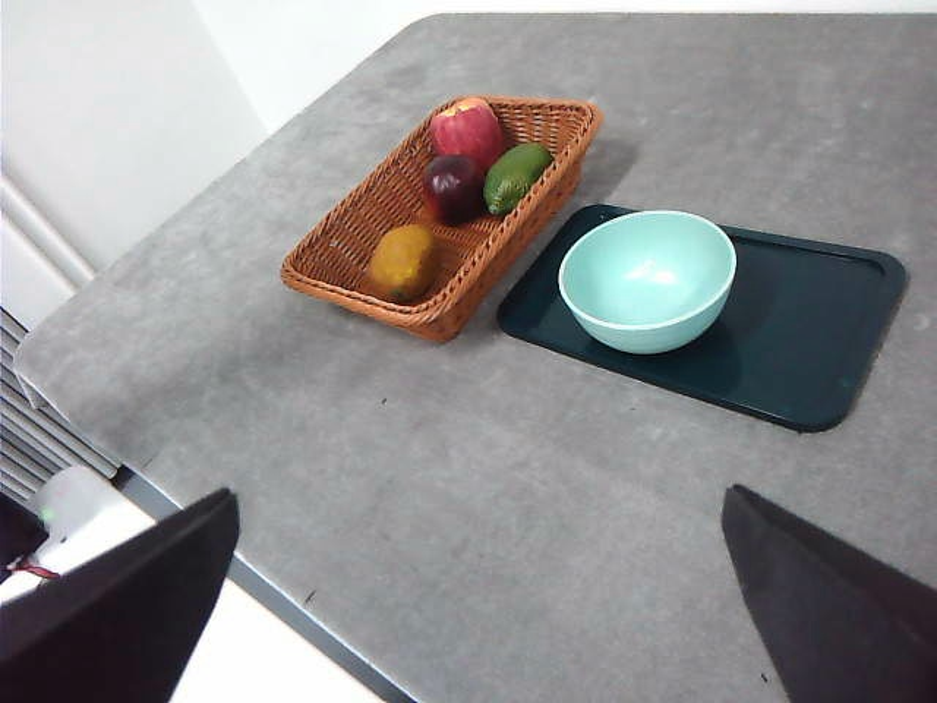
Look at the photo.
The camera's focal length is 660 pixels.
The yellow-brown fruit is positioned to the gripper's left.
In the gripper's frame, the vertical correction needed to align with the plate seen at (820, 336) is 81 millimeters down.
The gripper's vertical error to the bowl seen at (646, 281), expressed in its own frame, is 63 millimeters down.
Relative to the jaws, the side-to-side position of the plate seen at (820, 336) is 229 millimeters right.
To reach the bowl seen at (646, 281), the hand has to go right.
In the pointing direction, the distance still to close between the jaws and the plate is 315 millimeters.
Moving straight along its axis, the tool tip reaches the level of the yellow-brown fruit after 432 millimeters.
